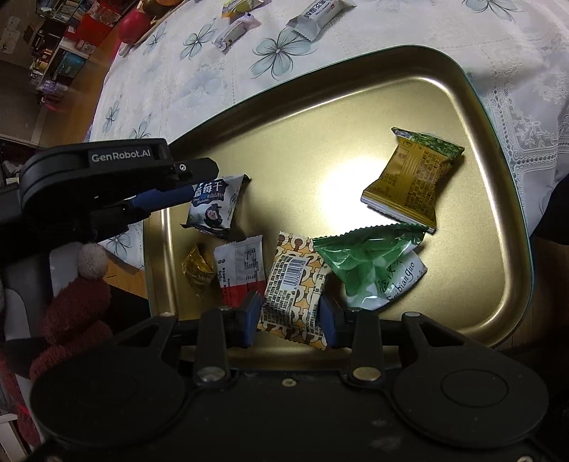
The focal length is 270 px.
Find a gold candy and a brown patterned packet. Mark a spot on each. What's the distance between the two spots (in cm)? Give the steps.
Gold candy: pixel (197, 269), depth: about 22.8 cm
Brown patterned packet: pixel (294, 288), depth: about 14.0 cm
Gap in the image plane: about 8.6 cm
Depth gap = 22.8 - 14.0 = 8.8 cm
Total distance = sqrt(gap in the image plane^2 + depth gap^2) = sqrt(8.6^2 + 8.8^2) = 12.3 cm
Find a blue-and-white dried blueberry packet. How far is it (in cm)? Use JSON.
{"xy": [215, 202], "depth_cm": 21.0}
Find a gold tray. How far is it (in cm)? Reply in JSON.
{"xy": [320, 117], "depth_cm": 20.3}
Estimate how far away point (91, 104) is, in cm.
143.7
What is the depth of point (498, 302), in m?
0.13
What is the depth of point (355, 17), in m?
0.20
